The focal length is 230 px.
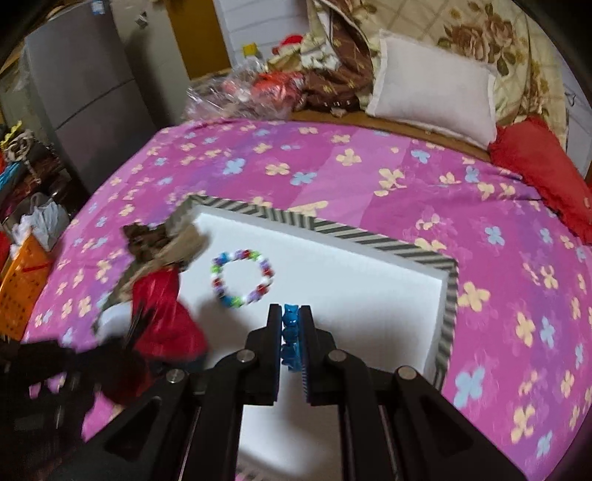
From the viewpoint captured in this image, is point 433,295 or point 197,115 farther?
point 197,115

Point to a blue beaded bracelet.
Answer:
[289, 333]

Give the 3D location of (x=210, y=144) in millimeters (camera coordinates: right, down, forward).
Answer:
(-184, -266, 489)

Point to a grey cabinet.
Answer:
(85, 93)

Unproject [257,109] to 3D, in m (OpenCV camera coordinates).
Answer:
(-0.087, -0.451, 0.603)

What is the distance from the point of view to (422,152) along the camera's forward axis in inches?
12.70

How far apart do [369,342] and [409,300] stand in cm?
5.5

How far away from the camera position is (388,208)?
242 mm

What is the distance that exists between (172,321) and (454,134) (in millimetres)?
698

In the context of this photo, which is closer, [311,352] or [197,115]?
[311,352]

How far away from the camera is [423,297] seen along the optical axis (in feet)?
0.600

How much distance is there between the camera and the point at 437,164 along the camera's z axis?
0.979ft

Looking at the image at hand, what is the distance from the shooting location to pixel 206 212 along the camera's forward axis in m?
0.300

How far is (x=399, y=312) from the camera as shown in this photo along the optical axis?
0.181 meters

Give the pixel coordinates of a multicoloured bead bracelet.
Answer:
(242, 278)

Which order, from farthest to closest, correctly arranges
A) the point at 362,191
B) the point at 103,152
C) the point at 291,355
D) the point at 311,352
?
the point at 103,152 → the point at 362,191 → the point at 291,355 → the point at 311,352

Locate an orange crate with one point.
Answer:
(22, 296)

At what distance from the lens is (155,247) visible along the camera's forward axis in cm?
23.0

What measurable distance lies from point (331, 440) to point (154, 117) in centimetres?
182.7

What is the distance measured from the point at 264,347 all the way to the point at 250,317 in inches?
5.02

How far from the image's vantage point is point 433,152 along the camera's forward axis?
1.065ft

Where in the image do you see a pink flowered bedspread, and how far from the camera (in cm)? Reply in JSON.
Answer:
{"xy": [370, 174], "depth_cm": 30.2}
